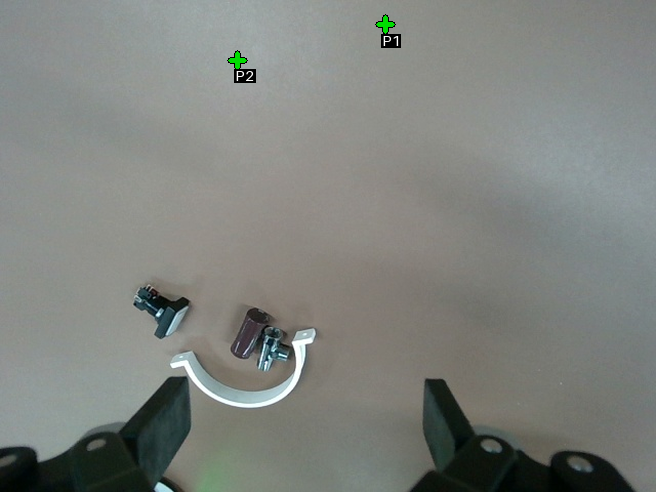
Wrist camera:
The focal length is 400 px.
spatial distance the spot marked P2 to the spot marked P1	15.3 centimeters
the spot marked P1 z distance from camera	38.9 centimeters
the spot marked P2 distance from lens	41.1 centimeters
